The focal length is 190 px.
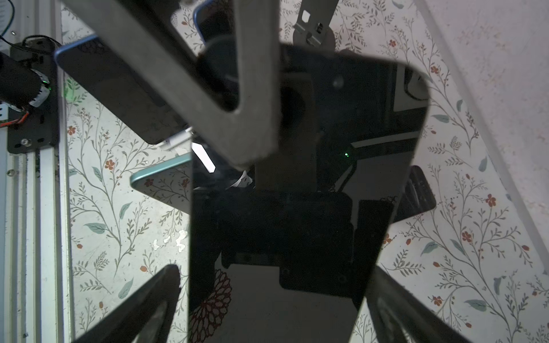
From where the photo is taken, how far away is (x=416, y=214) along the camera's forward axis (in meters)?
0.311

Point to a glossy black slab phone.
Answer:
[296, 226]

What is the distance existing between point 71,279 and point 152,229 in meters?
0.127

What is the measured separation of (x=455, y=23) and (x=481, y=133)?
217 millimetres

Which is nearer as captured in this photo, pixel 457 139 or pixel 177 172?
pixel 177 172

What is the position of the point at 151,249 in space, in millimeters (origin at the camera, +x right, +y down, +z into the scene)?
(-185, 119, 293)

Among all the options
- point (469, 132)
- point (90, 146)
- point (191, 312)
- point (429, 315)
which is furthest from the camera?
point (469, 132)

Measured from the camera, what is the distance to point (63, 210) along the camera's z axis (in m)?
0.301

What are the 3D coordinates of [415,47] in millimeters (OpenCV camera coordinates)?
(282, -219, 378)

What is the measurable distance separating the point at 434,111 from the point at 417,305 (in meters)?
0.402

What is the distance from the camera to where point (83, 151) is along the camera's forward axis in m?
0.321

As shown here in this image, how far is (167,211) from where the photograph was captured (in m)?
0.305

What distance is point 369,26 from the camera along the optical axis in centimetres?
38.6

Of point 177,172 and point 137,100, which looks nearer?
point 177,172

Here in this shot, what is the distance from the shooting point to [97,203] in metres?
0.305

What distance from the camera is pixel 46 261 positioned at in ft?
0.935

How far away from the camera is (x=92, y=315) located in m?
0.273

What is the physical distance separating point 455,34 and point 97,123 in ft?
2.294

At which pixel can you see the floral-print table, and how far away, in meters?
(119,213), 0.302 meters
